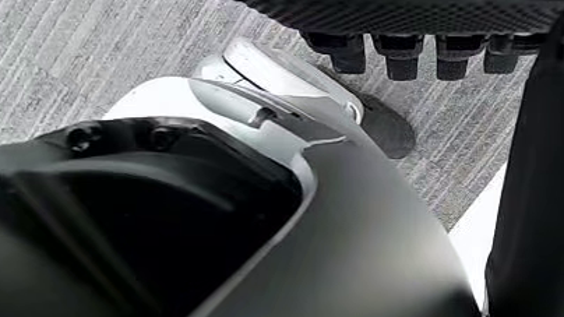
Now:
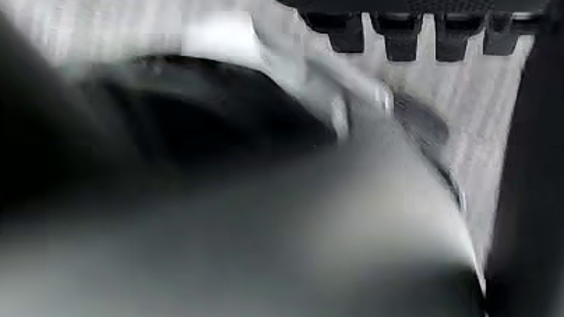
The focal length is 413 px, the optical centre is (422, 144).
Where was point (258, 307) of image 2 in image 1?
out of view
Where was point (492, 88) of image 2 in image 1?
[462, 107]
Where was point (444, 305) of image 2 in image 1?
on the gripper
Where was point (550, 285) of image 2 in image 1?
on the gripper
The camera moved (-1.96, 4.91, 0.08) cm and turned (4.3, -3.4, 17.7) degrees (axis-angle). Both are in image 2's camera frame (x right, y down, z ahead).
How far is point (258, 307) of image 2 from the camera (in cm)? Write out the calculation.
Same point in image 1: out of view, so can't triangulate
Estimated depth ≈ 5.4 cm
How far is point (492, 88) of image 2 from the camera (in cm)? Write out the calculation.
Same point in image 1: (462, 107)
Lens distortion: small
Corrected for the turn = (462, 107) rotated by (-4.3, 3.4, -17.7) degrees = (478, 123)
Disparity in y = 123 - 88 = 35 px
Pixels from centre = 123 - 144 = -21 px
Depth = (focal length * move down - pixels from centre * move ahead) / disparity = (413 * 4.91 - (-21) * 0.08) / 35 = (2027.83 - (-1.68)) / 35 = 2029.51 / 35 = 58.0 cm
